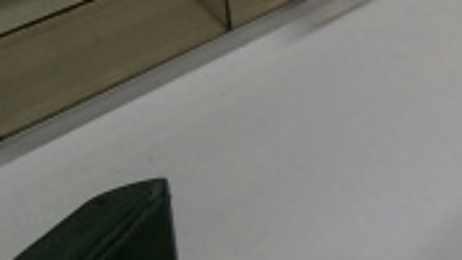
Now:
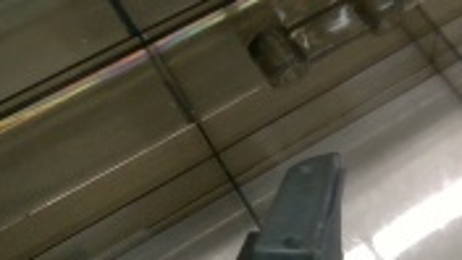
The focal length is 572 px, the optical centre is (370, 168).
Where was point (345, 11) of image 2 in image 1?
out of view
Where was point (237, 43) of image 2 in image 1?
out of view
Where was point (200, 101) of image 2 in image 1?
out of view
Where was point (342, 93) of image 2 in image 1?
out of view
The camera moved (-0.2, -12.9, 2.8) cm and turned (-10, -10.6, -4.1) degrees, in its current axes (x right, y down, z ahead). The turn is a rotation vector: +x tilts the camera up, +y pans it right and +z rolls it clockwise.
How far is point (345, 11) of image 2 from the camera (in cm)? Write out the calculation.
Match in image 1: out of view, so can't triangulate
Depth ≈ 12.7 cm
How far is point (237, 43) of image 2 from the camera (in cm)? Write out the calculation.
Match in image 1: out of view, so can't triangulate
Depth ≈ 12.1 cm
